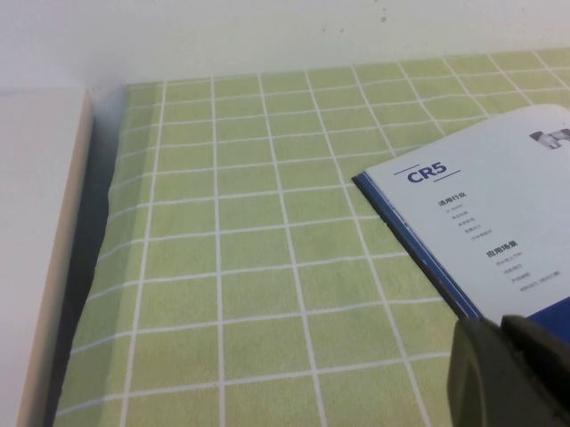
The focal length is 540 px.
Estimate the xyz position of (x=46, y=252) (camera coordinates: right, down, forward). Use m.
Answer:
(-0.173, 0.023, 0.399)

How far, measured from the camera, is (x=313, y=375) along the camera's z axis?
0.300 m

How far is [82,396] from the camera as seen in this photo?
0.295 m

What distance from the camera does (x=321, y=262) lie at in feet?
1.217

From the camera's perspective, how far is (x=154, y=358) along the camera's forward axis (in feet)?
1.026

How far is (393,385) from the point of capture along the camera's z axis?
29.4cm

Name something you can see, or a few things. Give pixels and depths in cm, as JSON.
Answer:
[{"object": "pale board", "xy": [36, 250], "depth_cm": 40.1}]

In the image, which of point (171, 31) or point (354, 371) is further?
point (171, 31)

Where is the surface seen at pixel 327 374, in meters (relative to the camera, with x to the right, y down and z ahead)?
(0.025, 0.086, 0.300)

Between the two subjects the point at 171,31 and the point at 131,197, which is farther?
the point at 171,31

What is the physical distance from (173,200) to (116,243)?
59 mm

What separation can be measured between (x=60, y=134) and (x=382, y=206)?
32.5 cm

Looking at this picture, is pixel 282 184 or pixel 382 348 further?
pixel 282 184

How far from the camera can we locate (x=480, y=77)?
591 mm

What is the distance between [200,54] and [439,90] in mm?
260

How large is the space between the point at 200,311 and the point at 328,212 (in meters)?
0.132

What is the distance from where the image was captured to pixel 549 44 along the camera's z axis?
65.0 cm

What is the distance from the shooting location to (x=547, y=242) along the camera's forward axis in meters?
0.381
